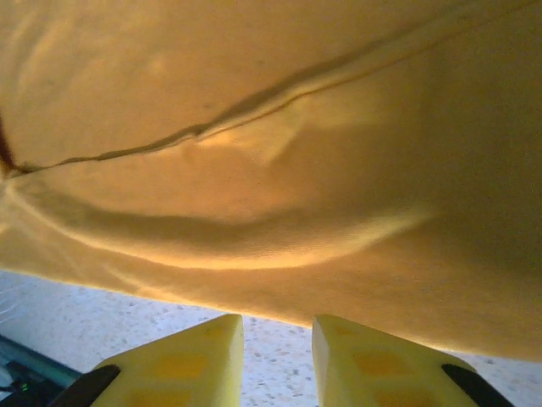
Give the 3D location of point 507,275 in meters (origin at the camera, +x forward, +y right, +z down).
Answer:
(0.095, 0.068, 0.020)

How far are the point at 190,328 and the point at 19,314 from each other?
0.460 meters

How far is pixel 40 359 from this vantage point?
1.366 feet

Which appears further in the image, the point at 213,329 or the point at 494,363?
the point at 494,363

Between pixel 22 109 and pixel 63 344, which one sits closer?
pixel 22 109

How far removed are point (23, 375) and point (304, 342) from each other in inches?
19.91

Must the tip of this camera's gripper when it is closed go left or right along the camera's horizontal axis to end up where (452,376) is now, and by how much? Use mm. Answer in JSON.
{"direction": "right", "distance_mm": 31}

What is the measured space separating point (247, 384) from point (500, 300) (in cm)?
15.6

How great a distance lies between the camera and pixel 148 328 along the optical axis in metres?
0.246

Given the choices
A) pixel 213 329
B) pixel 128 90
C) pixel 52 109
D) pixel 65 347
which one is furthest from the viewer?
pixel 65 347

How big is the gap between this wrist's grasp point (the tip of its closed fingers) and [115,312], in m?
0.222

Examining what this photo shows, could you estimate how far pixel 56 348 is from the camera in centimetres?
38.2

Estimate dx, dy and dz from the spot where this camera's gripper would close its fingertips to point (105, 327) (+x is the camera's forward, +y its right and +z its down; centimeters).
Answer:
(19.4, -14.7, 7.1)

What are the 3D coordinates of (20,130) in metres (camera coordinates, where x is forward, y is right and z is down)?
(0.231, -0.177, -0.054)

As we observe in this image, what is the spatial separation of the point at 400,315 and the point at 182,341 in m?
0.074

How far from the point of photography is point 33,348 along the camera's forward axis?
433 millimetres

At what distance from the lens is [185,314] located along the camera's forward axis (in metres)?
0.213

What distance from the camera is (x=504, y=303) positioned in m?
0.097

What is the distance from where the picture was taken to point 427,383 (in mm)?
57

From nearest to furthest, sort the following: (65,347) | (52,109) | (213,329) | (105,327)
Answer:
(213,329) → (52,109) → (105,327) → (65,347)

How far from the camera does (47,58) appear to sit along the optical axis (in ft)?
0.615

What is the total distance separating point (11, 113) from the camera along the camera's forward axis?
0.747 ft

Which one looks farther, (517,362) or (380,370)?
(517,362)

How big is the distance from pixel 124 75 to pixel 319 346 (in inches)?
5.81

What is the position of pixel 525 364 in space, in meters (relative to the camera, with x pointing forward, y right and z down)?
(0.112, 0.086, 0.054)

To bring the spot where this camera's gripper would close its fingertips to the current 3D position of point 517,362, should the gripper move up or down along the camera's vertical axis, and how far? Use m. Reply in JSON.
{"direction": "down", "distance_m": 0.019}

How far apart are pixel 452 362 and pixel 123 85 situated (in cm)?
16.7
